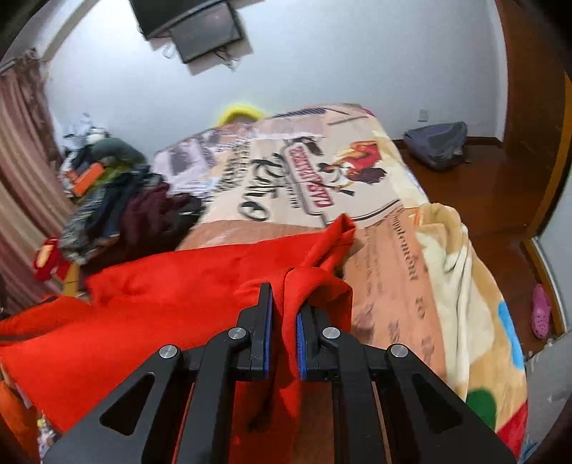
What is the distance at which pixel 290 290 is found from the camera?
102 millimetres

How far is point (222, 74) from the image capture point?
3.378 feet

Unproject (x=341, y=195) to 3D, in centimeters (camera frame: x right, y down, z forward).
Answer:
(11.8, -7.8, 40.0)

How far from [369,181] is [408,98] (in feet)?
3.90

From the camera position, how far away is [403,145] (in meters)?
1.25

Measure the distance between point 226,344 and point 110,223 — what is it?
0.35 metres

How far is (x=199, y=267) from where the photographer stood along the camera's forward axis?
0.28 meters

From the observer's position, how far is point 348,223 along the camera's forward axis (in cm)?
27.2

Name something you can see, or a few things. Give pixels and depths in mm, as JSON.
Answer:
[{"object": "cream blanket", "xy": [465, 286], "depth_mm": 185}, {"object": "bag", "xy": [436, 143], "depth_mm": 950}, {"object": "printed bedspread", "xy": [386, 271], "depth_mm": 223}]

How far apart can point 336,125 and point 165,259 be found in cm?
54.1

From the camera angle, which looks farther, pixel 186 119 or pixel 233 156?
pixel 186 119

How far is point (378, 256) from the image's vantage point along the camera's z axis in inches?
9.92

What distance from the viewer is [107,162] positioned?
3.835 feet

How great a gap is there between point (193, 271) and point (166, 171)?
47.2 centimetres

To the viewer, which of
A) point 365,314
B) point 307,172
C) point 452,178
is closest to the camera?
point 365,314

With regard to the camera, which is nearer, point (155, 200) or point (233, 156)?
point (155, 200)

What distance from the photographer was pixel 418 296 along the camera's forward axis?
0.593ft

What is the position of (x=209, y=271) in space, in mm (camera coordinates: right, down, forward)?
(-91, 44, 275)
